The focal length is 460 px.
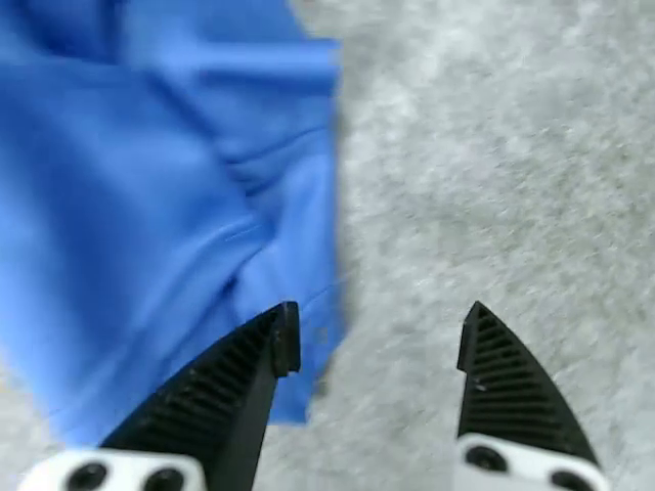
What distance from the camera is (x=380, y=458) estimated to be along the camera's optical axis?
0.208 metres

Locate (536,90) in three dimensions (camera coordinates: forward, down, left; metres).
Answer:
(0.156, -0.050, -0.074)

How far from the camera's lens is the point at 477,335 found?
0.359ft

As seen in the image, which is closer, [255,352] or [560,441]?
[560,441]

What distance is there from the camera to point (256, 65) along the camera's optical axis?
146 mm

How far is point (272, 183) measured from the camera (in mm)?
166

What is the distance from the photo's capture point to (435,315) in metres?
0.185

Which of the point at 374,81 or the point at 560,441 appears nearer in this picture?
the point at 560,441

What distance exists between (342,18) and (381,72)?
2.0 cm

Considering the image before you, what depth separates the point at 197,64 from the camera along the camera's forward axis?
0.482 feet

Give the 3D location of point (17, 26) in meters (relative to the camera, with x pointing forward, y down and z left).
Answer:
(0.142, -0.065, 0.091)

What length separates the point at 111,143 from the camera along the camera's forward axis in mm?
155

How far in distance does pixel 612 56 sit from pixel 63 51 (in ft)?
0.578

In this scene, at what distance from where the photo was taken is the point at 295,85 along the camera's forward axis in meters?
0.151

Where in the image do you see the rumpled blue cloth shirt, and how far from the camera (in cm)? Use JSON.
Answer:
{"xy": [155, 205], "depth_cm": 16.3}

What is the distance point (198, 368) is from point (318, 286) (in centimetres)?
7.9

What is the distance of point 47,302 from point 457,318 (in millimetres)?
153

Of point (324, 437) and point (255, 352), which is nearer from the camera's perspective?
point (255, 352)
